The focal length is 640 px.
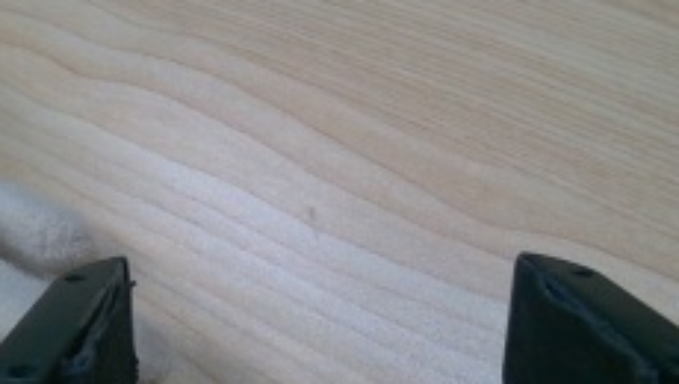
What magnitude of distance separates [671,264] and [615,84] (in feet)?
0.19

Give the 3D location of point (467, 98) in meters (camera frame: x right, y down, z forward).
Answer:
(0.035, -0.025, 0.186)

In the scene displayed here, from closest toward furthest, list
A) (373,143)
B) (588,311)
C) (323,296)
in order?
(588,311) → (323,296) → (373,143)

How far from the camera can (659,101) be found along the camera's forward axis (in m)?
0.18

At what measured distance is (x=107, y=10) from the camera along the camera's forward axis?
0.723ft

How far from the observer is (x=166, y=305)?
0.15 m

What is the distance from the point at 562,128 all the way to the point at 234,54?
98mm

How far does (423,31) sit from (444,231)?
75 mm

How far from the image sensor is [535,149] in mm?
174

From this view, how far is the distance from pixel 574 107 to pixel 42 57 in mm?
163

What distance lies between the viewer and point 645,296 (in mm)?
147

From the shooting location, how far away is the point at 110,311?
3.16 inches

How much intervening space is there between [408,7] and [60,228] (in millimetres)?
131

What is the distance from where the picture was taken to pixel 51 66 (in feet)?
0.67

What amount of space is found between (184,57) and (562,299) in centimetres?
15.1

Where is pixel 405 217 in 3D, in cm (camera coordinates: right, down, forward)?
(1.6, 0.7, 16.1)

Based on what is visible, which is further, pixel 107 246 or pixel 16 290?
pixel 107 246

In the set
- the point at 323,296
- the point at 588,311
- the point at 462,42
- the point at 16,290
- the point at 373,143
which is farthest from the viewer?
the point at 462,42

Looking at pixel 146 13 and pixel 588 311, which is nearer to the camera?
pixel 588 311

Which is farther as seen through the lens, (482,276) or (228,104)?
(228,104)

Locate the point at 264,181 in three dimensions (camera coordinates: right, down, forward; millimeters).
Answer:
(-20, -3, 169)

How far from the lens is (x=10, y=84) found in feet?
0.65

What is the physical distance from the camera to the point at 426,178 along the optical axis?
0.17 meters
